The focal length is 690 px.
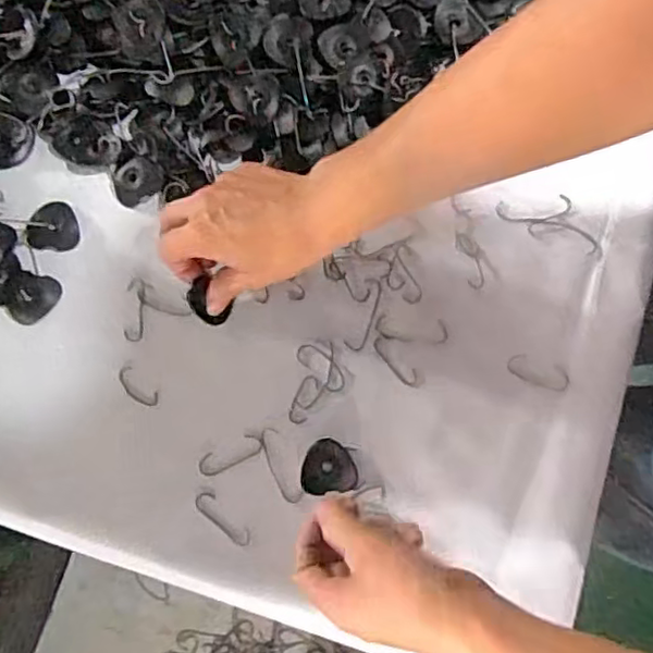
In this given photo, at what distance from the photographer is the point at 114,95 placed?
468mm

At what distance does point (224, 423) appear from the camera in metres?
0.46

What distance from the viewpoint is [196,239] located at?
1.304 feet

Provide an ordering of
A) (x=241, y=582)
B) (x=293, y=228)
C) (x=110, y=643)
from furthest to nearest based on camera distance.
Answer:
(x=110, y=643) → (x=241, y=582) → (x=293, y=228)

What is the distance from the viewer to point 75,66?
465mm

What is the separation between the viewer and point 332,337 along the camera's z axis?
47.0 centimetres

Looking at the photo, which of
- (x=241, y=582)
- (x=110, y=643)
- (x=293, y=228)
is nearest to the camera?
(x=293, y=228)

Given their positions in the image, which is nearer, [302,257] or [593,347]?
[302,257]

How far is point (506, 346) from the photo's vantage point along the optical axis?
0.48 m

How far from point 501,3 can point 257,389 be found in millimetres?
324

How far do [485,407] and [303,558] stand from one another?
15.5 centimetres

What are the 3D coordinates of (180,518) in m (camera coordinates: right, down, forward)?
(-0.094, 0.123, 0.444)

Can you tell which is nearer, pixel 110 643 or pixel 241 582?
pixel 241 582

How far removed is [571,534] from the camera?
0.47 metres

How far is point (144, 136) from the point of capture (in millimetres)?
469

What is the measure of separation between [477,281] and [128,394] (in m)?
0.25

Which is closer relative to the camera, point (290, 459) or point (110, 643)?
point (290, 459)

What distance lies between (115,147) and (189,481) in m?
0.23

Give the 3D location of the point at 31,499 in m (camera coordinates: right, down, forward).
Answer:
(-0.191, 0.111, 0.442)

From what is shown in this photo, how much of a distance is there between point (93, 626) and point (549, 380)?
1.383ft

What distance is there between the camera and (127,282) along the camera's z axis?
0.47m

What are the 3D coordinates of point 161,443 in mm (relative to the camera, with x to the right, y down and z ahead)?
(-108, 76, 450)

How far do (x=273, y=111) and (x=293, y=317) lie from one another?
142mm
